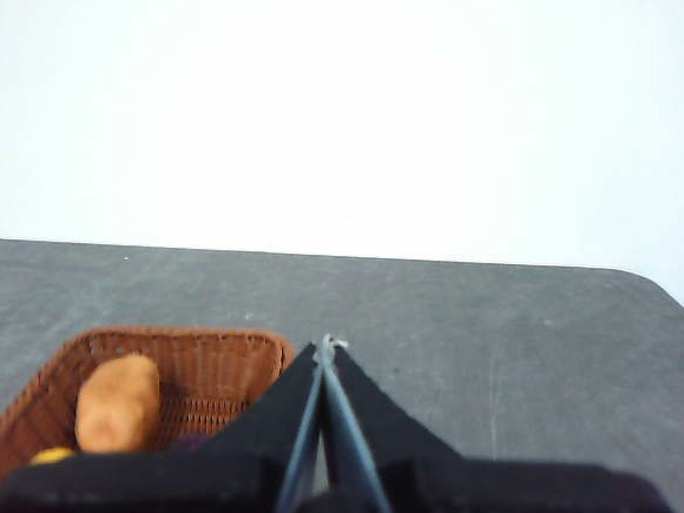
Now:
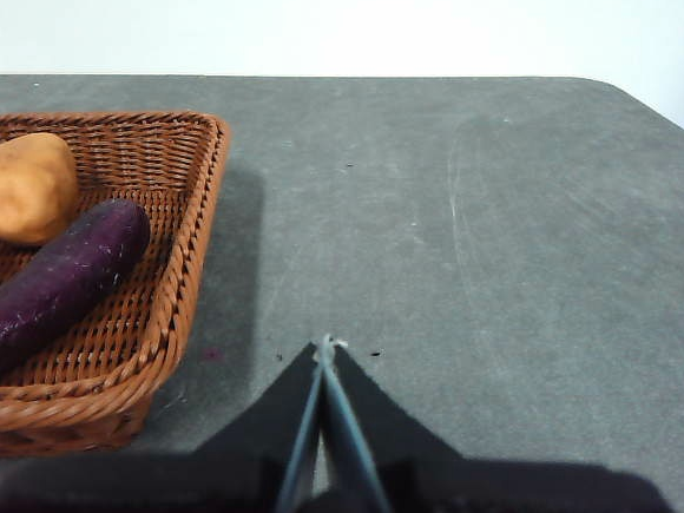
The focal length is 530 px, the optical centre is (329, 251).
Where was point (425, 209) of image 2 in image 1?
[465, 431]
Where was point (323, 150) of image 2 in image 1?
[373, 349]
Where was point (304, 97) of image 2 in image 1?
[358, 282]
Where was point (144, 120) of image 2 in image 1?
[220, 337]
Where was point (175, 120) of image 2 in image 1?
[246, 338]
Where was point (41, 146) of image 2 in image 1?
[135, 374]
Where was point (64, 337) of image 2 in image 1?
out of view
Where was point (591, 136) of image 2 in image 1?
[630, 348]
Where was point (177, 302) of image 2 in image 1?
out of view
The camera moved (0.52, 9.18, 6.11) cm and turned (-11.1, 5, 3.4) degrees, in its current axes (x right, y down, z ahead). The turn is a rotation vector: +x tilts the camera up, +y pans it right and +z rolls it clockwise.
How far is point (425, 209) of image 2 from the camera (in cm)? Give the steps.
In image 1: (465, 431)
Lens distortion: small
Corrected for the turn = (465, 431) rotated by (11.1, -5, -3.4) degrees = (419, 314)
Parallax in y = 314 - 209 = 105 px
Pixels from centre = 314 - 251 = 63 px
Depth = (focal length × move down - pixels from centre × move ahead) / parallax = (530 × 9.18 - 63 × 6.11) / 105 = (4865.4 - 384.93) / 105 = 4480.47 / 105 = 42.7 cm
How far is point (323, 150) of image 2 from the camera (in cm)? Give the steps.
In image 1: (373, 349)
Lens distortion: small
Corrected for the turn = (373, 349) rotated by (11.1, -5, -3.4) degrees = (329, 244)
Parallax in y = 244 - 150 = 94 px
Pixels from centre = 244 - 251 = -7 px
Depth = (focal length × move down - pixels from centre × move ahead) / parallax = (530 × 9.18 - (-7) × 6.11) / 94 = (4865.4 - (-42.77)) / 94 = 4908.17 / 94 = 52.2 cm
